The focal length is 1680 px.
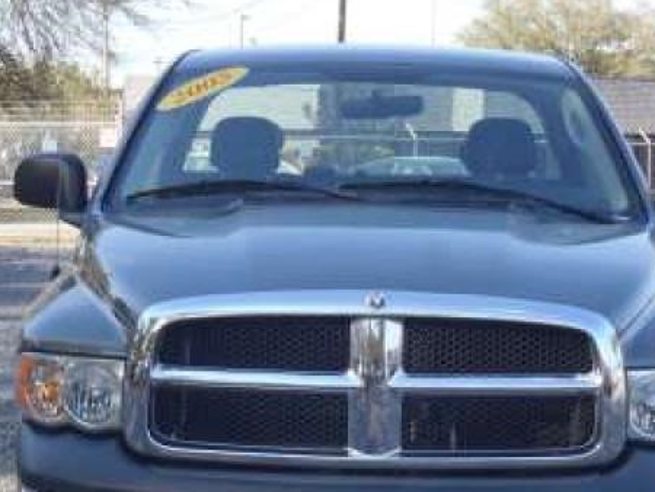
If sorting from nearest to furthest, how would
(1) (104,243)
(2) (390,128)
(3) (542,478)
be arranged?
(3) (542,478)
(1) (104,243)
(2) (390,128)

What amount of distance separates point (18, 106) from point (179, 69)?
21.4 meters

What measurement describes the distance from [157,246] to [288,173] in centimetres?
85

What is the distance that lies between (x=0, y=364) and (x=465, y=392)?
24.2 feet

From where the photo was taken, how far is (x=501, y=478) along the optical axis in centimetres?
415

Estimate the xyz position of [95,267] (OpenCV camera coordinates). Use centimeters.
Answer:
(-65, 6, 477)

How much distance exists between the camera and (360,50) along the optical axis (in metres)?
6.36

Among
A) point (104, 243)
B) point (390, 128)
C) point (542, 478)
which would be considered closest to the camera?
point (542, 478)

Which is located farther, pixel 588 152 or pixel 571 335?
pixel 588 152

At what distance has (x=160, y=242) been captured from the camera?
4783 mm

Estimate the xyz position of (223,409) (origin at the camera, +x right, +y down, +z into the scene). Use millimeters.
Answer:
(-262, 413, 4245)

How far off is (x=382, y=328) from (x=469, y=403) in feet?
0.95

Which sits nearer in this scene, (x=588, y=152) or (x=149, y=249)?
(x=149, y=249)

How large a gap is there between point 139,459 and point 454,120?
6.98 ft

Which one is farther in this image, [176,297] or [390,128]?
[390,128]

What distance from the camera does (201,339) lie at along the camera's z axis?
4.26m

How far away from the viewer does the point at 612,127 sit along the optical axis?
584 cm

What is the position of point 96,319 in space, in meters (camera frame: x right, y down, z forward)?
(-0.60, 0.19, 4.43)

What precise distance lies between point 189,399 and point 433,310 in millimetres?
652

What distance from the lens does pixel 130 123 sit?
5.87m

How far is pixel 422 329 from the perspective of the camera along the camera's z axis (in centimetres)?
423

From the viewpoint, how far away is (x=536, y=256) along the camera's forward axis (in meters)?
4.64

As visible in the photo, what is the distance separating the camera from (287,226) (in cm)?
486
